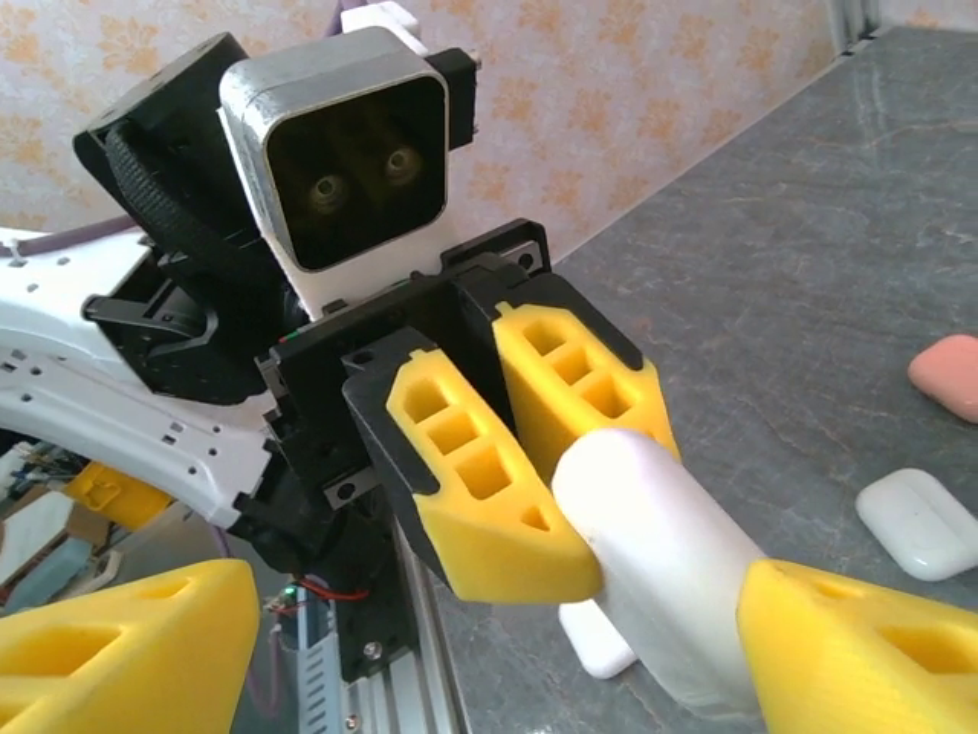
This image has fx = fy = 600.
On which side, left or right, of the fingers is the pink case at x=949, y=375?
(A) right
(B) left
A
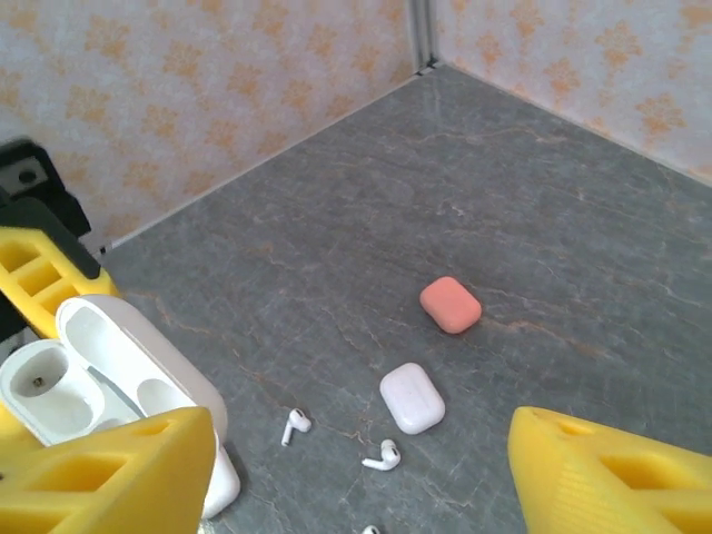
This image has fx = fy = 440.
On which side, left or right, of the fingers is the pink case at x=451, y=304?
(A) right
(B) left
A
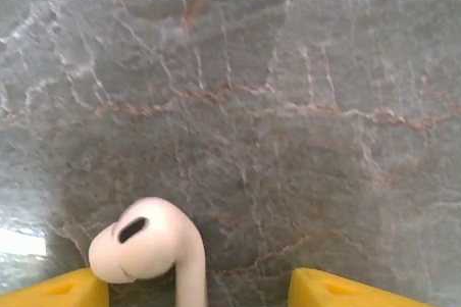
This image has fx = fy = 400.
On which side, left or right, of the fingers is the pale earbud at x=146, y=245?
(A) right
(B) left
B
